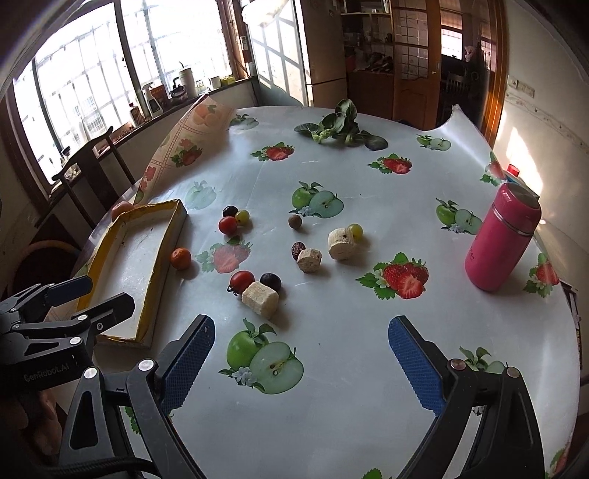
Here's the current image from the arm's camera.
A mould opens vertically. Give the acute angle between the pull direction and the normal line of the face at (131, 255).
Approx. 4°
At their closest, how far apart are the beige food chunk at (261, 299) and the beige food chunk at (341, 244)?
Approx. 3 inches
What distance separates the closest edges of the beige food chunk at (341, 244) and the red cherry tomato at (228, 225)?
Approx. 6 inches
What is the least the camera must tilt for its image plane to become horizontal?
Approx. 46°
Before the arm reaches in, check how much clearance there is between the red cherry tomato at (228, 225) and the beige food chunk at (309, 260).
Approx. 5 inches
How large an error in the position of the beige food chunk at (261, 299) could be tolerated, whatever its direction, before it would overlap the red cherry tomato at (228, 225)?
Approx. 5 inches
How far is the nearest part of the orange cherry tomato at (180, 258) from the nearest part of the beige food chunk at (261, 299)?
Approx. 5 inches
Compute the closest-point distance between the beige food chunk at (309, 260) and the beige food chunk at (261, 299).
Approx. 2 inches
